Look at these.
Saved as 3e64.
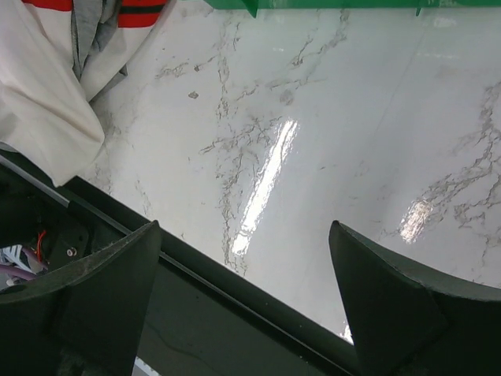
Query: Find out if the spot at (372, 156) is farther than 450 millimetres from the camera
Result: no
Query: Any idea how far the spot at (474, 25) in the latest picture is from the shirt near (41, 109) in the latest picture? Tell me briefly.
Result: Straight line: 387 millimetres.
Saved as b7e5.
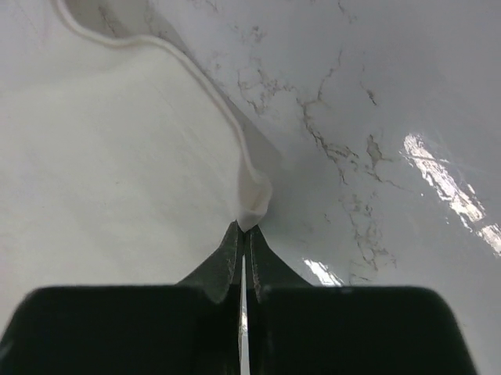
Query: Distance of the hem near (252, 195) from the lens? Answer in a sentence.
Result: I'd say 147 millimetres.
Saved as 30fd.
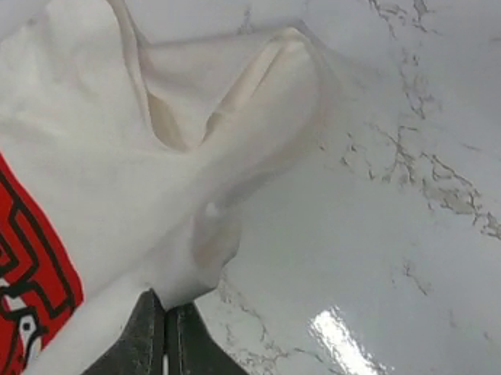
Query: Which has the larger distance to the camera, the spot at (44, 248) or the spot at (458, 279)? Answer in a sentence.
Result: I think the spot at (44, 248).
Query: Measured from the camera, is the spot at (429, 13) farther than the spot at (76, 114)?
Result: no
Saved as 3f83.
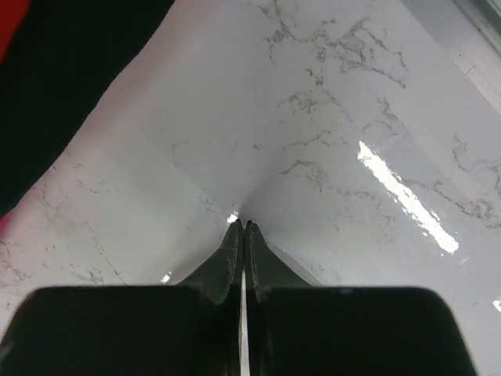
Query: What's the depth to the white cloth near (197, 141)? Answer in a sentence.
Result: I'd say 149 millimetres.
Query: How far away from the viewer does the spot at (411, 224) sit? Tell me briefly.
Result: Somewhere near 137 millimetres.
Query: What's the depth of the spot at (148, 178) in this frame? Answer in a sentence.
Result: The depth is 160 millimetres.
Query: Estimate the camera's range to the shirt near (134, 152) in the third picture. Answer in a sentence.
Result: I'd estimate 367 millimetres.
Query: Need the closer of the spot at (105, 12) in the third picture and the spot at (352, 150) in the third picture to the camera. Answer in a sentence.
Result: The spot at (352, 150) in the third picture is closest.
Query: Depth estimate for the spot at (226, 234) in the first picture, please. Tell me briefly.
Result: About 296 millimetres from the camera.
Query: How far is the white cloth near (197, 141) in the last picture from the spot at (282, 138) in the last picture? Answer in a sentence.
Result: The distance is about 42 millimetres.
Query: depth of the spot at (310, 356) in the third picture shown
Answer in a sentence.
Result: It's roughly 321 millimetres from the lens.
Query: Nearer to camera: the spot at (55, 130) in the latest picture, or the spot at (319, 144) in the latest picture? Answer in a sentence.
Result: That would be the spot at (55, 130) in the latest picture.
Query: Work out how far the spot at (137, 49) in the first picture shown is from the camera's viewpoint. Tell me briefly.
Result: 319 millimetres, roughly.
